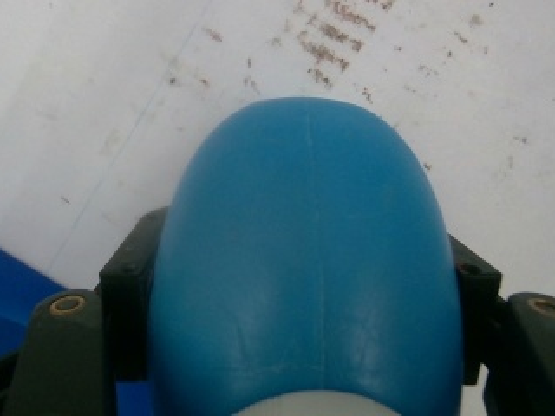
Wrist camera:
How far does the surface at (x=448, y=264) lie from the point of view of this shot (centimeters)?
Its depth is about 7.9 centimeters.
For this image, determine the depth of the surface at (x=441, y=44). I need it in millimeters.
204 millimeters.
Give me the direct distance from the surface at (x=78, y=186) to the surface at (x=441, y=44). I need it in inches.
About 8.4 inches apart.
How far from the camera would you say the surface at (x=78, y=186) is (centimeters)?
Close to 21.1 centimeters.
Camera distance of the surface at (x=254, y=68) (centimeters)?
It's roughly 20.1 centimeters from the lens.
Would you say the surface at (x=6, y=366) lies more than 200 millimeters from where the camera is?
No
